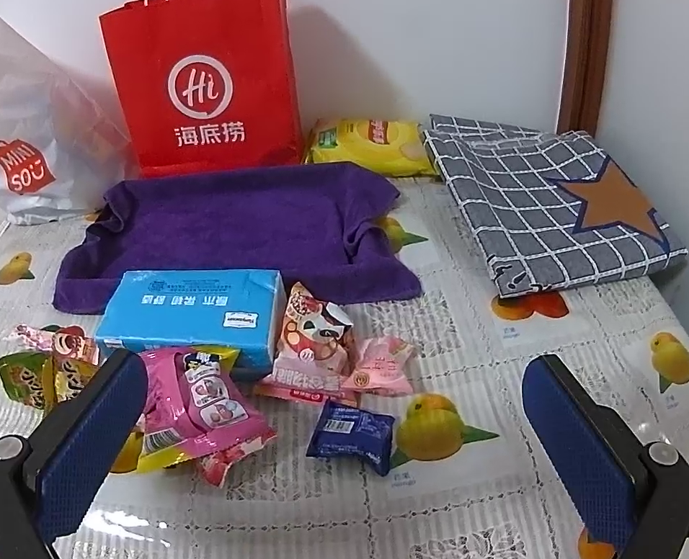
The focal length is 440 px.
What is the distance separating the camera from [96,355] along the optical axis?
1.242 feet

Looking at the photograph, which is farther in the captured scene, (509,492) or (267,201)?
(267,201)

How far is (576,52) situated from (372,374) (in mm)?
595

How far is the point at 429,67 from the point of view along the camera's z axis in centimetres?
61.0

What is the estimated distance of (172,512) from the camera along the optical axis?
0.274 meters

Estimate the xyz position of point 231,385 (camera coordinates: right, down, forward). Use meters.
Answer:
(-0.082, 0.078, 0.313)

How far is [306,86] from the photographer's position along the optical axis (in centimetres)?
61.4

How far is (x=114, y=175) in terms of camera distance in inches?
21.84

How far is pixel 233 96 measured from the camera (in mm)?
492

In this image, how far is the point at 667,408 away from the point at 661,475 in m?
0.338

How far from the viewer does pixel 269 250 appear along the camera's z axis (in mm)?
486

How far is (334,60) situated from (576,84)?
15.53 inches

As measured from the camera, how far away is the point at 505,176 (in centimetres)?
55.0

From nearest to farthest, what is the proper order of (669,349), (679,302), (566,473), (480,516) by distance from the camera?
(566,473)
(480,516)
(669,349)
(679,302)

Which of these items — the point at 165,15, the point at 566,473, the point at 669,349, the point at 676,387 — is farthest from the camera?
the point at 165,15

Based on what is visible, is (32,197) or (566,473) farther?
(32,197)

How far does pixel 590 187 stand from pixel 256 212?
0.438m

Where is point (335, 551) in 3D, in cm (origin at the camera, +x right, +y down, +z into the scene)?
(-0.5, 18.4, 25.9)

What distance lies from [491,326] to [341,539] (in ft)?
0.746

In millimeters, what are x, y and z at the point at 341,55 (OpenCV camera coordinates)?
(-3, -325, 588)

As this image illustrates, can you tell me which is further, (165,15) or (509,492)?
(165,15)

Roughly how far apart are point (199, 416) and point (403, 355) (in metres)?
0.170

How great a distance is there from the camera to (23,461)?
6.2cm
